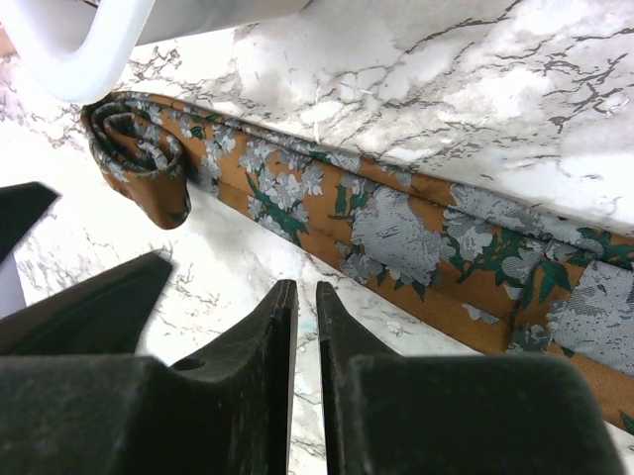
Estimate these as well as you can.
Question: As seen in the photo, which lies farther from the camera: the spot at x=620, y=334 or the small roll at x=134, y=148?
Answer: The small roll at x=134, y=148 is further.

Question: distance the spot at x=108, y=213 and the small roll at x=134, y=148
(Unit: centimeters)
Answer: That's roughly 13.8 cm.

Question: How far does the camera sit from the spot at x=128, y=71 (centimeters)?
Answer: 27.1 cm or so.

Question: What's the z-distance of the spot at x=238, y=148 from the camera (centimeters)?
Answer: Close to 20.2 cm.

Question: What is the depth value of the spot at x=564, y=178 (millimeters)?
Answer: The camera is 133 mm from the spot at x=564, y=178.

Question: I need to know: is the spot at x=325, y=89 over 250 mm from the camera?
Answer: No

